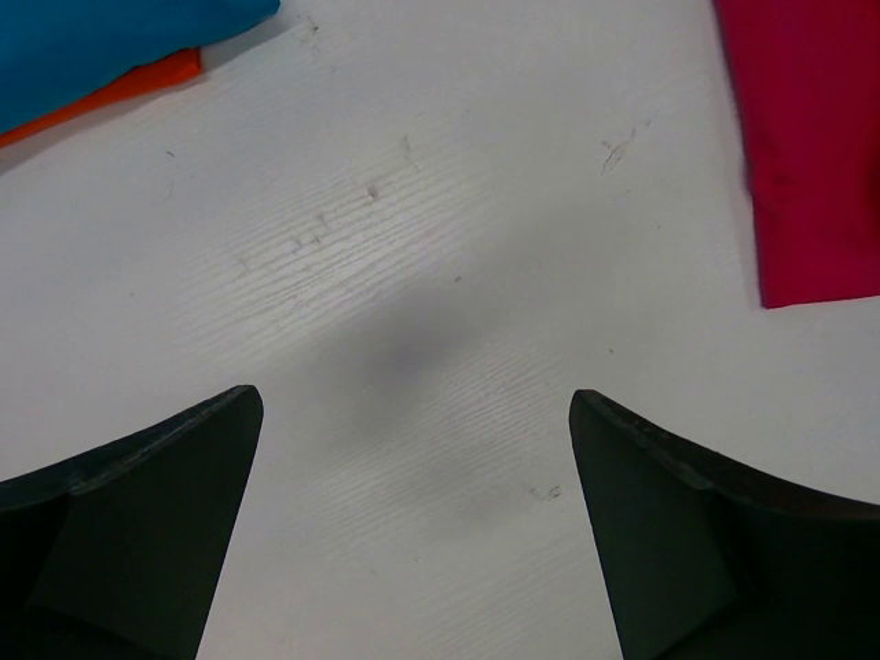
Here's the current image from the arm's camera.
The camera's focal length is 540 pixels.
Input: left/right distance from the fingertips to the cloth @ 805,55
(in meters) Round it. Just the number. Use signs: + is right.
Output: 0.20
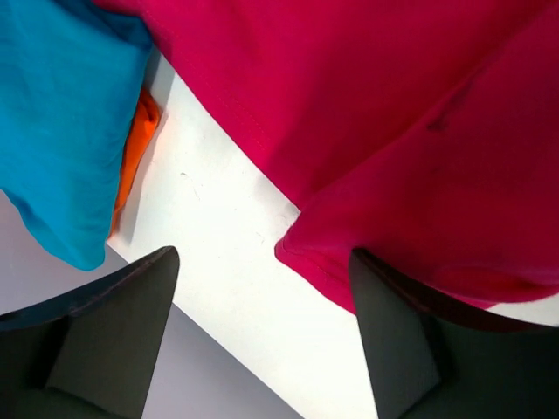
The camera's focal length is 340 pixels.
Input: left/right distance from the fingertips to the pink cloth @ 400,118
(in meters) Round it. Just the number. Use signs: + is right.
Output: 0.05
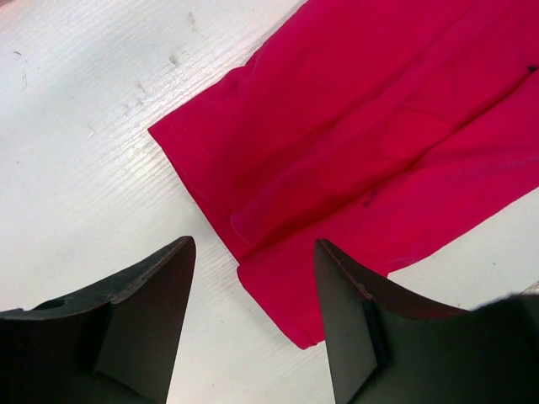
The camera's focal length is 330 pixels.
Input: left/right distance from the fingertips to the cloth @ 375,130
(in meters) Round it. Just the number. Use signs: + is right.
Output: 0.08
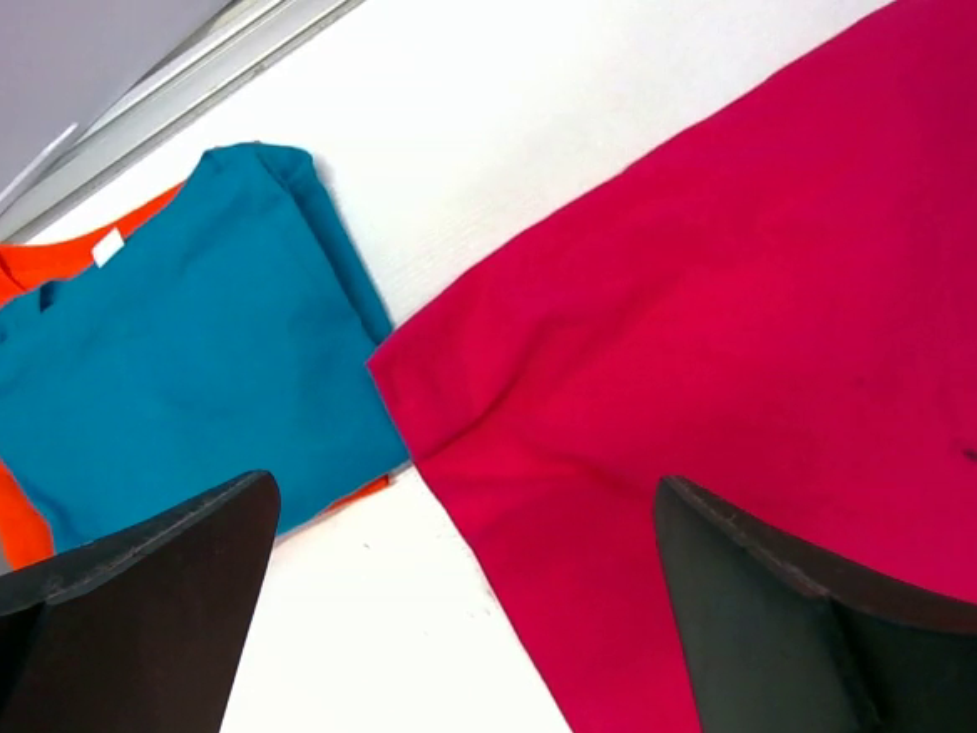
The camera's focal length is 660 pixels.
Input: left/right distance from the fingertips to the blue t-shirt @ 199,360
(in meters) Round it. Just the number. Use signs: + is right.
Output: -0.16
